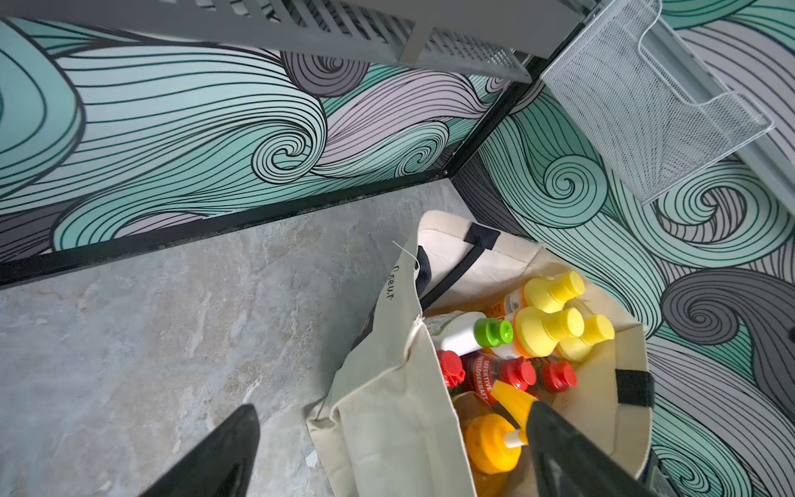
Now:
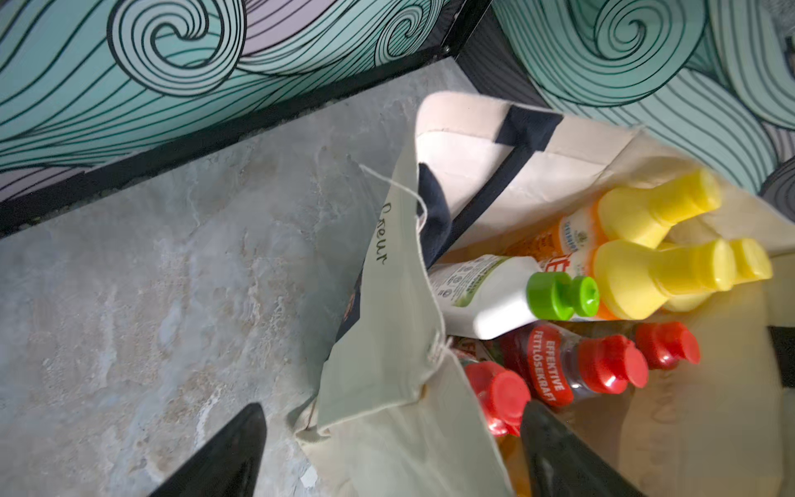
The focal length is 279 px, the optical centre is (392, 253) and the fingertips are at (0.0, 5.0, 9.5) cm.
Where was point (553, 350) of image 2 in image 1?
[487, 366]
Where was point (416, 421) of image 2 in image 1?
[403, 373]
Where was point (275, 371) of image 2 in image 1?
[299, 373]
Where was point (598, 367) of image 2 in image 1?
[510, 375]
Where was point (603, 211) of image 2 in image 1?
[527, 291]
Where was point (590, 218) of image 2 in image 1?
[520, 295]
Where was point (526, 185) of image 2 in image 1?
[482, 269]
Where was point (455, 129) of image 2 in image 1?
[441, 230]
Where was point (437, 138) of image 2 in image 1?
[430, 233]
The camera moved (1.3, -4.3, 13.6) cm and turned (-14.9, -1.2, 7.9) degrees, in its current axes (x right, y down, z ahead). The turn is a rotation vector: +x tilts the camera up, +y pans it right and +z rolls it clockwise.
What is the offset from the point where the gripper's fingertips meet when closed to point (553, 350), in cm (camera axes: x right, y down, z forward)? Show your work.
Match in image 1: (487, 366)
Lens distortion: small
Corrected for the turn = (487, 366) rotated by (14.9, 1.2, -7.9) degrees = (497, 275)
Parallax in y = 275 - 350 = -75 px
Pixels from centre = 275 - 253 = 22 px
Depth = (focal length * move down - pixels from centre * move ahead) / parallax = (279 * (-4.3) - 22 * 13.6) / (-75) = (-1199.7 - 299.2) / (-75) = -1498.9 / (-75) = 20.0 cm
Right of the camera: about 11.6 cm
Down from the camera: about 6.5 cm
From the fingertips = (right, down, depth) - fingertips = (11.6, 6.5, 20.0) - (0.0, 5.0, 9.5) = (11.6, 1.5, 10.5) cm
Would the fingertips close on that exact spot? no
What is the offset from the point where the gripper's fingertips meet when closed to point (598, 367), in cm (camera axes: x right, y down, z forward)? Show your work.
Match in image 1: (510, 375)
Lens distortion: small
Corrected for the turn = (510, 375) rotated by (14.9, 1.2, -7.9) degrees = (519, 280)
Parallax in y = 280 - 367 = -87 px
Pixels from centre = 280 - 253 = 27 px
Depth = (focal length * move down - pixels from centre * move ahead) / parallax = (279 * (-4.3) - 27 * 13.6) / (-87) = (-1199.7 - 367.2) / (-87) = -1566.9 / (-87) = 18.0 cm
Right of the camera: about 13.4 cm
Down from the camera: about 6.9 cm
From the fingertips = (right, down, depth) - fingertips = (13.4, 6.9, 18.0) - (0.0, 5.0, 9.5) = (13.4, 1.9, 8.5) cm
Would the fingertips close on that exact spot? no
